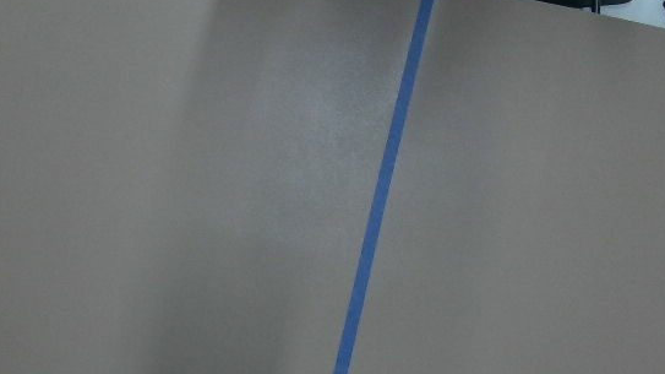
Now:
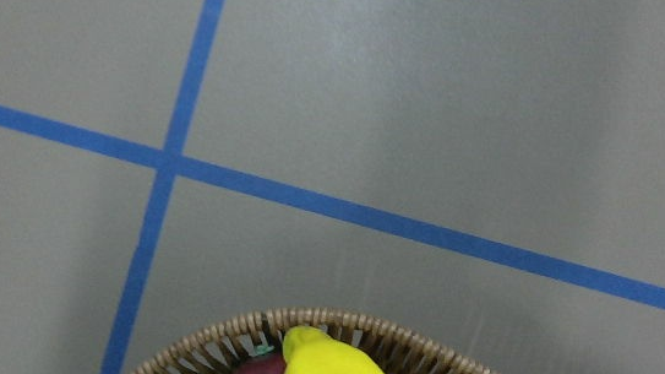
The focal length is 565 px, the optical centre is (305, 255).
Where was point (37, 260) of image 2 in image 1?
out of view
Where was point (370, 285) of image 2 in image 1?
out of view
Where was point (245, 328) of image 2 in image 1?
out of view
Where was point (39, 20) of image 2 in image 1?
out of view
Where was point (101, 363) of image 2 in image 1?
out of view
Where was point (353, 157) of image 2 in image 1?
out of view
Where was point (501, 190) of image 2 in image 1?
out of view
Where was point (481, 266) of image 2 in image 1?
out of view
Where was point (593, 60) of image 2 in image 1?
out of view
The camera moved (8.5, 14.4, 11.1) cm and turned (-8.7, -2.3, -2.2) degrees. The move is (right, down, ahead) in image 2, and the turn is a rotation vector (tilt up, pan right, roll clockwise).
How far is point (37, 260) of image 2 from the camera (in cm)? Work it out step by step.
Same point in image 1: out of view, so can't triangulate
Depth ≈ 29.0 cm
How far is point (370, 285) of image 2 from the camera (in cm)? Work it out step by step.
Same point in image 1: out of view, so can't triangulate
Depth ≈ 28.6 cm
